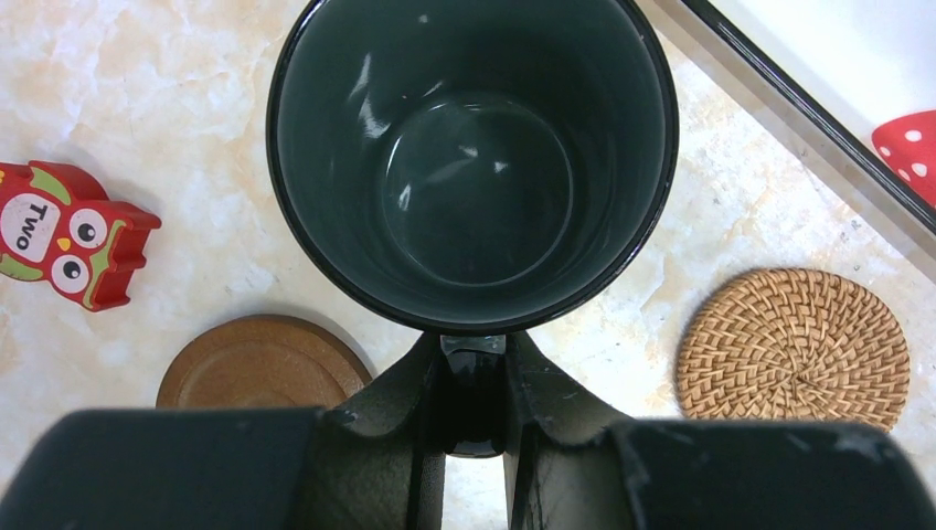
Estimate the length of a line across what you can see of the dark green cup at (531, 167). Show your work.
Real span ~ 8.7 cm
Opposite edges: (270, 167), (673, 167)
Span in pixels = 673 - 270 = 403 px
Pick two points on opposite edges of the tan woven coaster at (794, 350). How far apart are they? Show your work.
Real span ~ 9.6 cm
Opposite edges: (684, 339), (908, 354)
Span in pixels = sqrt((908 - 684)**2 + (354 - 339)**2) = 225 px
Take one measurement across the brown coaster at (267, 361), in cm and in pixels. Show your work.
Real span ~ 8.9 cm
Opposite edges: (172, 362), (360, 361)
Span in pixels = sqrt((360 - 172)**2 + (362 - 361)**2) = 188 px
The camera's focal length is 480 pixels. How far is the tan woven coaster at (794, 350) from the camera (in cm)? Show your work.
Depth = focal length * real span / span in pixels = 480 * 9.6 / 225 = 20.5 cm
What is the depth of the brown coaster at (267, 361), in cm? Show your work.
Depth = focal length * real span / span in pixels = 480 * 8.9 / 188 = 22.7 cm
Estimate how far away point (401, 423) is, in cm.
6.9
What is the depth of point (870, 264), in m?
0.208
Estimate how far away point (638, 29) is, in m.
0.101
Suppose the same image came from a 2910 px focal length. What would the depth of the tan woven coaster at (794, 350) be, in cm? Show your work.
Depth = focal length * real span / span in pixels = 2910 * 9.6 / 225 = 124.2 cm
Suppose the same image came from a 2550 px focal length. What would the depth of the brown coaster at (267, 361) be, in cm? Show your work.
Depth = focal length * real span / span in pixels = 2550 * 8.9 / 188 = 120.7 cm
